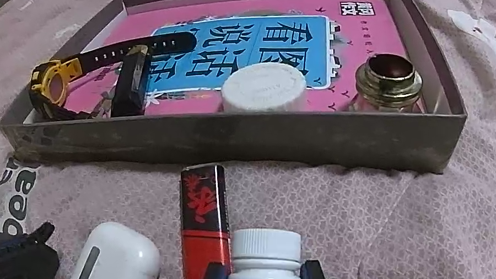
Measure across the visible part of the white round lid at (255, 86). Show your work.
True span ≈ 4.8 cm
Opposite edges: (222, 88), (306, 85)
Span in pixels = √((306 - 222)² + (88 - 85)²) = 84 px
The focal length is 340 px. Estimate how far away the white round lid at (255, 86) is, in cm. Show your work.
Depth = focal length · true span / span in pixels = 340 · 4.8 / 84 = 19.4 cm
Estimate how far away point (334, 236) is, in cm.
14.9
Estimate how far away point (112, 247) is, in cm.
15.1
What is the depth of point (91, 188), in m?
0.187
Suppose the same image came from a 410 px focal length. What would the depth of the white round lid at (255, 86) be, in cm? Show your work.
Depth = focal length · true span / span in pixels = 410 · 4.8 / 84 = 23.4 cm
